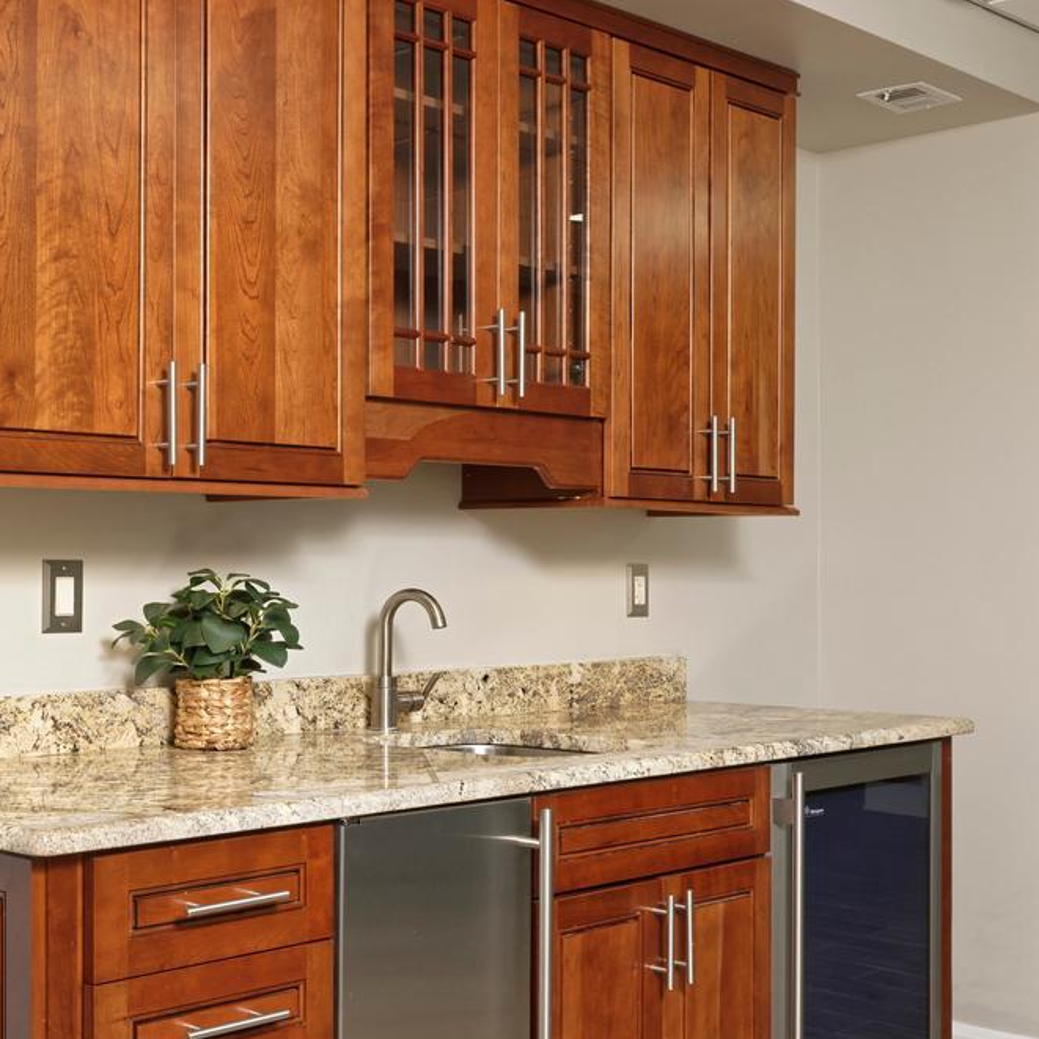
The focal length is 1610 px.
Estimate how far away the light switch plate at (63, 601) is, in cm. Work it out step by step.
Endpoints: (62, 559), (62, 634)
Real span ~ 13.4 cm
Span in pixels = 634 - 559 = 75 px
Depth = focal length * real span / span in pixels = 1610 * 13.4 / 75 = 287.7 cm
